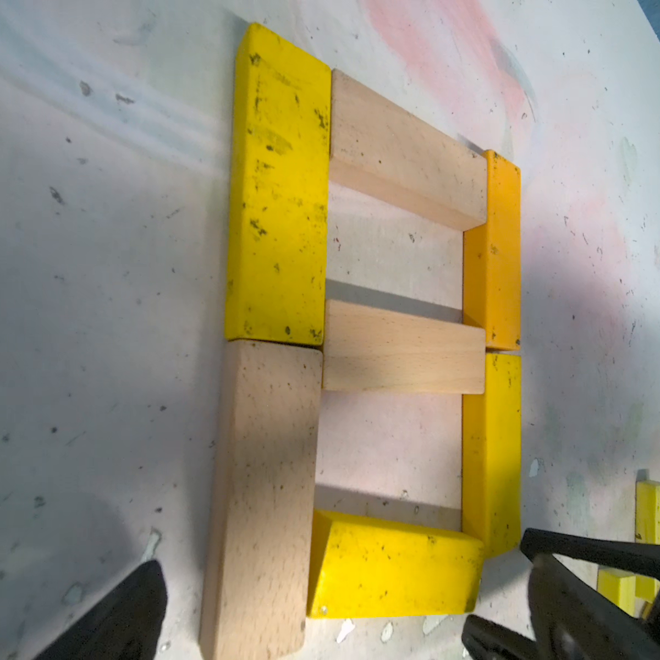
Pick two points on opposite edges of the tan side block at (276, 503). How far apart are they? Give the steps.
True size ≈ 3.1 cm
Opposite edges: (211, 498), (313, 507)
Size in the image = sqrt((313 - 211)^2 + (507 - 498)^2) = 102 px
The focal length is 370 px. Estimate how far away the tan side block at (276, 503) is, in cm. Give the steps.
Depth = focal length * true size / size in the image = 370 * 3.1 / 102 = 11.2 cm
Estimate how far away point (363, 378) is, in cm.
13.3
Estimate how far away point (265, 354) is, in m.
0.112
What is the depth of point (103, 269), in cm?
10.0
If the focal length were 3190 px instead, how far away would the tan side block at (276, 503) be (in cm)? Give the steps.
Depth = focal length * true size / size in the image = 3190 * 3.1 / 102 = 97.0 cm
